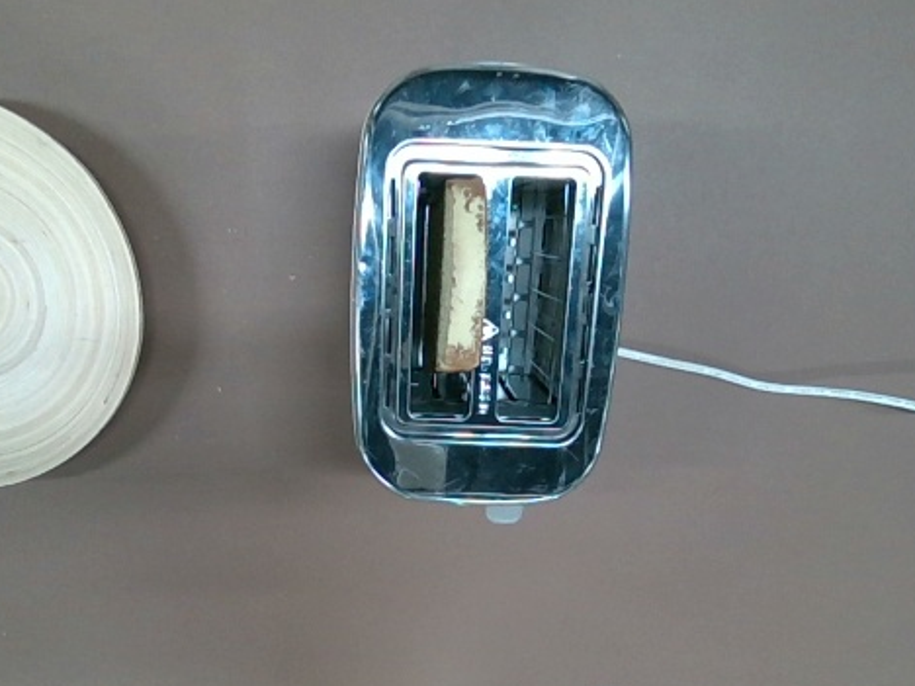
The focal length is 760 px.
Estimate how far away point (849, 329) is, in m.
0.613
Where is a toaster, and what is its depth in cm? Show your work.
Pixel: (491, 284)
Endpoints: (477, 502), (499, 65)
Size in pixels = √((499 − 477)² + (502 − 65)²) = 438 px
Real size ≈ 24.8 cm
Distance = focal length × real size ÷ size in pixels = 760 × 24.8 ÷ 438 = 43.0 cm
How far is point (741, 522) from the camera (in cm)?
65.7
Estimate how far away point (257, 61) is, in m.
0.563
